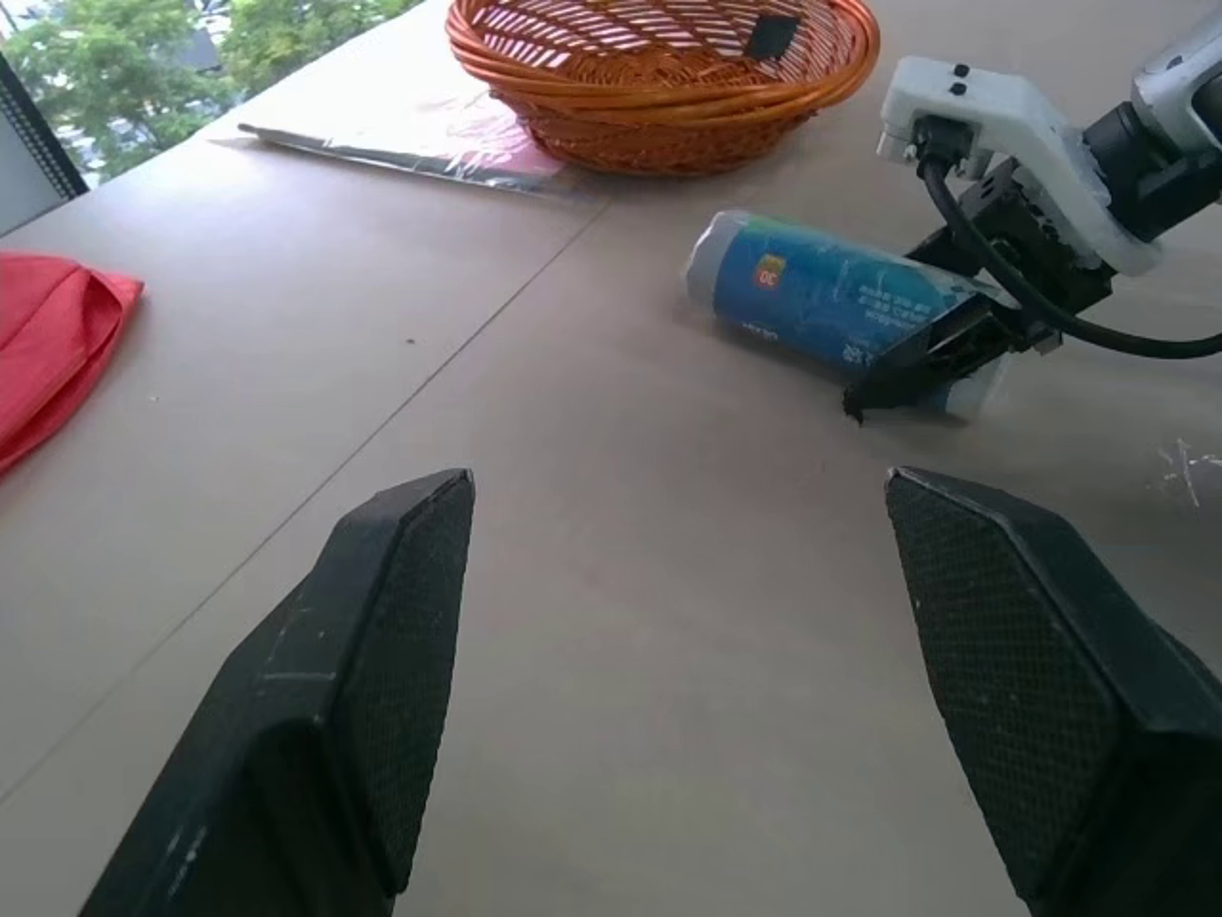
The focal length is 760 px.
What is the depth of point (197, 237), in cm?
48.1
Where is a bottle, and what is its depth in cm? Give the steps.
Pixel: (837, 300)
Edge pixels: (817, 357), (853, 244)
Size in pixels = sqrt((853 - 817)^2 + (357 - 244)^2) = 119 px
Physical size: about 5.0 cm
Depth = focal length * physical size / size in pixels = 760 * 5.0 / 119 = 31.9 cm
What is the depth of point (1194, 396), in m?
0.311
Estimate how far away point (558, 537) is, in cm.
29.0
